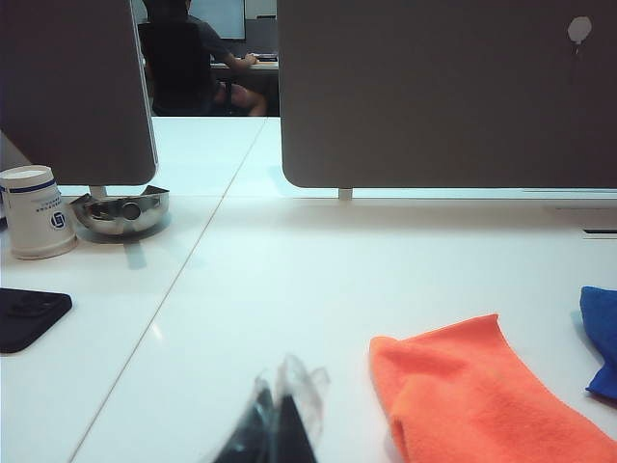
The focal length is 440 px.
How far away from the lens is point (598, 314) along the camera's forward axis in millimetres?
376

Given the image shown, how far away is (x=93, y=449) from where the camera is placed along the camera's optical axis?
0.288 metres

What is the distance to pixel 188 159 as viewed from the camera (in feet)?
3.106

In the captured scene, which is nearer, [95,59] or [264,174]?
[95,59]

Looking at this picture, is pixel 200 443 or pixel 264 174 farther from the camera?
pixel 264 174

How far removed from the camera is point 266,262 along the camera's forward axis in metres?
0.523

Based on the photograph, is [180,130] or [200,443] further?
[180,130]

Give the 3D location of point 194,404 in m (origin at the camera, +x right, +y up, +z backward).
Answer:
(-0.090, -0.126, -0.323)

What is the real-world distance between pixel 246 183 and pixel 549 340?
560 mm

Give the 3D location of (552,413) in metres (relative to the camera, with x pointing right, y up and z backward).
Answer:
(0.141, -0.108, -0.263)

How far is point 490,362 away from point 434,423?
10.5 centimetres

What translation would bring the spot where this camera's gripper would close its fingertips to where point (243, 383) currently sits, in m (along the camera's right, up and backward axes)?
(-0.048, -0.080, -0.247)

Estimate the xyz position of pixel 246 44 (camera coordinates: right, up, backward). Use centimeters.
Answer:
(-62.9, 168.0, -393.2)

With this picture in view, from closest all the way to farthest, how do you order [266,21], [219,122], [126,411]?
[126,411] → [219,122] → [266,21]

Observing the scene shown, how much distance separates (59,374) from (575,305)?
1.555 feet

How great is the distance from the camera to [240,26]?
12.725 ft

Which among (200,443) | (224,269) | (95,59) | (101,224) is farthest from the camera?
(95,59)

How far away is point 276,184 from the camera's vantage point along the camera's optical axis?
2.599 ft

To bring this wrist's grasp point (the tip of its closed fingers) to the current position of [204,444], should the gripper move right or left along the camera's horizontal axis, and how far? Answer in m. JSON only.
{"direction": "left", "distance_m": 0.065}

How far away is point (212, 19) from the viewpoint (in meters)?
3.837

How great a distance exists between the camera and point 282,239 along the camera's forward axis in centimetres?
58.1

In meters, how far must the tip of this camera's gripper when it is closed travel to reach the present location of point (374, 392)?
0.258

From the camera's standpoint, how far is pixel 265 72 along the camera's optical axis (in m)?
3.237

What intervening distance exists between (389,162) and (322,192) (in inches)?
5.16

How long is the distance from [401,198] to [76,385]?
1.756 feet

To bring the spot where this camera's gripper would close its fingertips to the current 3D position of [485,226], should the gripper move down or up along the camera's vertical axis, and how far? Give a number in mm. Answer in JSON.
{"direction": "up", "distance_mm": 47}

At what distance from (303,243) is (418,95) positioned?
28.0 cm
